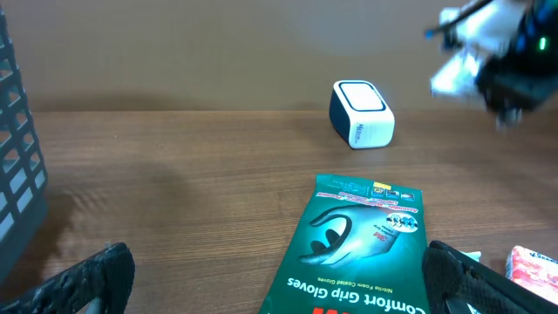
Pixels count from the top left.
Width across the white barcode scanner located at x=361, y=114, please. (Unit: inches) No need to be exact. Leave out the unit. 4
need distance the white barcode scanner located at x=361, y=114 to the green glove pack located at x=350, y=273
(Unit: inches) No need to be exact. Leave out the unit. 12
